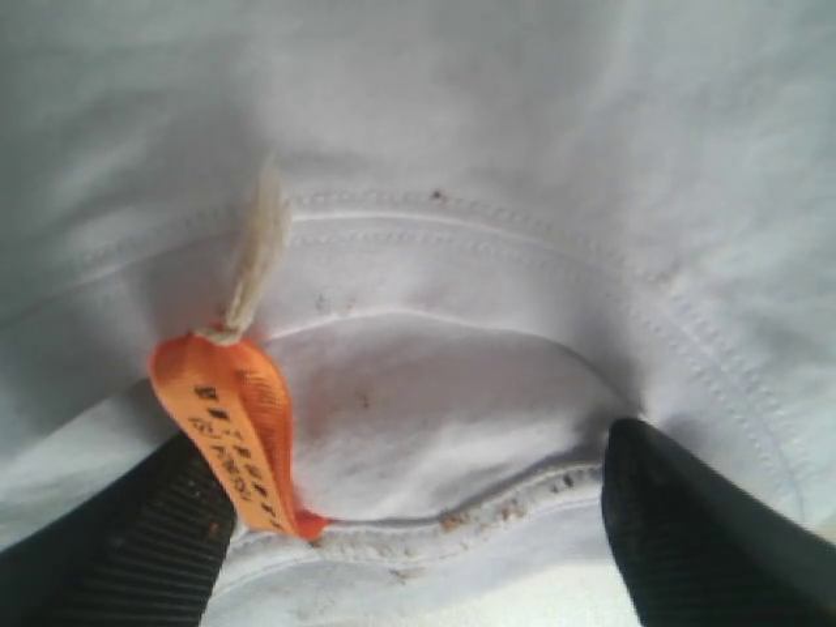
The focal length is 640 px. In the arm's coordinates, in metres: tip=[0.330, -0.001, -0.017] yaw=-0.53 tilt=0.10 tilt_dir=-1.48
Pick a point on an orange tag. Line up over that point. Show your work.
Orange tag: at (225, 395)
Going straight down, the gripper lands at: (424, 466)
Gap right in the image ~ -0.030 m
Gap up in the image ~ 0.028 m
Image right, in the arm's axes = (cos(yaw), sin(yaw)) = (cos(-0.53), sin(-0.53)) = (0.863, -0.506)
Image up, in the arm's axes = (-sin(yaw), cos(yaw)) = (0.506, 0.863)
Move = gap right * image right + gap up * image up = -0.030 * (0.863, -0.506) + 0.028 * (0.506, 0.863) = (-0.012, 0.039) m
Goal = tip + move = (0.330, -0.001) + (-0.012, 0.039) = (0.318, 0.038) m
Length of the move = sqrt((-0.012)**2 + 0.039**2) = 0.041 m
Lined up before moving (within 0.02 m)? 0.041 >= 0.02, so no
